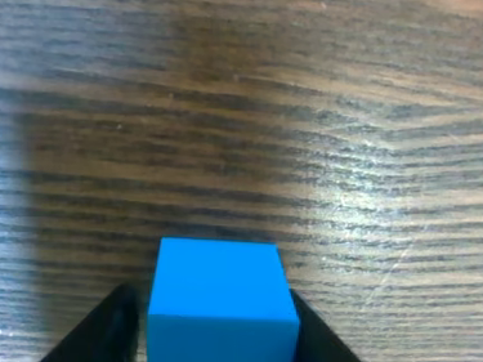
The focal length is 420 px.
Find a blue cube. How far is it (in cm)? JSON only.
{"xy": [224, 323], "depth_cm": 7.1}
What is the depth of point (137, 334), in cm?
9.2
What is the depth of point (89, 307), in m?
0.100
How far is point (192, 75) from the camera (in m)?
0.083
